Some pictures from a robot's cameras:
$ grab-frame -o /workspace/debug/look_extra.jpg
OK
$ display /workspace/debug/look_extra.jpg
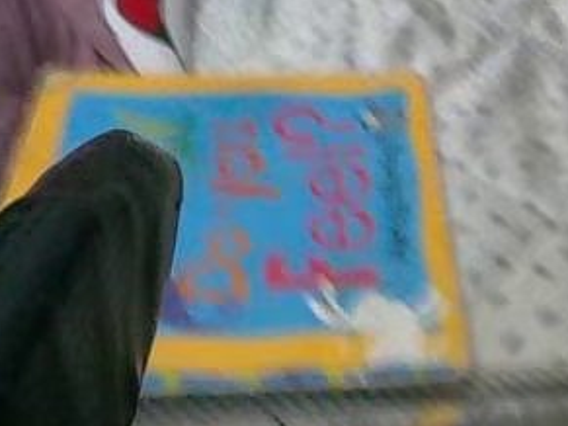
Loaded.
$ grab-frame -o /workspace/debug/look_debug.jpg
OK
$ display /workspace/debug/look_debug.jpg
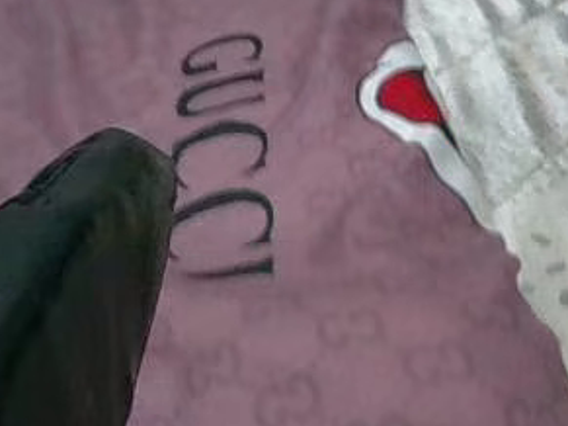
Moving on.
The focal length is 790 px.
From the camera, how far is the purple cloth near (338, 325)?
Roughly 23.3cm.
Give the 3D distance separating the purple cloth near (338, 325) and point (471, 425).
Just about 5.5cm.
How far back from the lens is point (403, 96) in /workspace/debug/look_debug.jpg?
About 34.2cm from the camera.
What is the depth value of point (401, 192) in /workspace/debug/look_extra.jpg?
The depth is 35.4cm.
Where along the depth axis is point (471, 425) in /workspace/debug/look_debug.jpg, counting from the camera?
It's roughly 18.9cm from the lens.
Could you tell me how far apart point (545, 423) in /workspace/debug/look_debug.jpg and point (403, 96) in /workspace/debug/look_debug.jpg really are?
The distance is about 18.3cm.
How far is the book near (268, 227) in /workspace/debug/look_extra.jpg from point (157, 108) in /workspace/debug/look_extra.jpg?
My estimate is 9.2cm.
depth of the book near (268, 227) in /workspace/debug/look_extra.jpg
34.6cm, roughly.
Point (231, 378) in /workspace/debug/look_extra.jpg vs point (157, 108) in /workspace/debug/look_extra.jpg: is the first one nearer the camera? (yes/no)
Yes.
